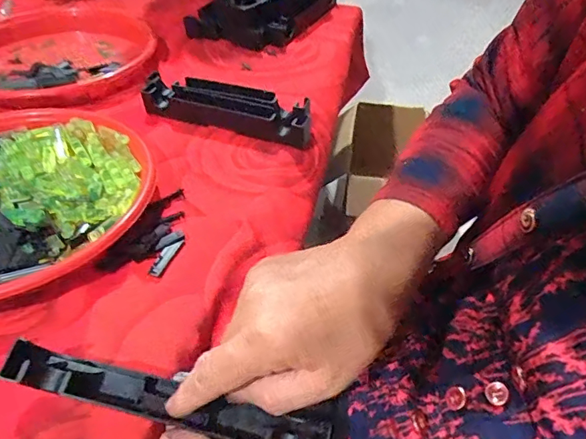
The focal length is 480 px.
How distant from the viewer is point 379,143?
123.2 cm

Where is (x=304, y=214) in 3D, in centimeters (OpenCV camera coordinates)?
(1.1, -0.5, 46.1)

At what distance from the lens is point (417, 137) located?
1.167 feet

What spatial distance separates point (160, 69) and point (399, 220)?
1.449 feet

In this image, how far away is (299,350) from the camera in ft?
0.77

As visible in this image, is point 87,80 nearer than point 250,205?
No

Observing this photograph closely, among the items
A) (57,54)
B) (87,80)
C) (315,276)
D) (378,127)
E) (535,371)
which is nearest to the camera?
(535,371)

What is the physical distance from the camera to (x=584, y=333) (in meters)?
0.20

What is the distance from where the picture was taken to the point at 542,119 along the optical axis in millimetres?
236

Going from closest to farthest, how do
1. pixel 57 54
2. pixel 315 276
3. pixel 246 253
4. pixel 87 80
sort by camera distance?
pixel 315 276, pixel 246 253, pixel 87 80, pixel 57 54

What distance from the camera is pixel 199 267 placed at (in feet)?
1.28

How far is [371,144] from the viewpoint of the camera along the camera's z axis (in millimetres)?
1212

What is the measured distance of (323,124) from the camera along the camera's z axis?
0.57 meters

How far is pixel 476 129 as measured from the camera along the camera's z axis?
33.7 cm

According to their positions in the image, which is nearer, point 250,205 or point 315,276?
point 315,276

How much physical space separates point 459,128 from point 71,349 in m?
0.32

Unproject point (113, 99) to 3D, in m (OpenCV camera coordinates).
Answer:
(-0.212, -0.143, 0.573)

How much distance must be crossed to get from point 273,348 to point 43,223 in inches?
10.08

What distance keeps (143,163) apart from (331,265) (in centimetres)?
26.2

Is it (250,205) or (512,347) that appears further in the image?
(250,205)

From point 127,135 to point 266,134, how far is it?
0.14 m

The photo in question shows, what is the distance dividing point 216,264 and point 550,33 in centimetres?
28.5

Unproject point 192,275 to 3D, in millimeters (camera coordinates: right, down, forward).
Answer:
(-80, 45, 384)
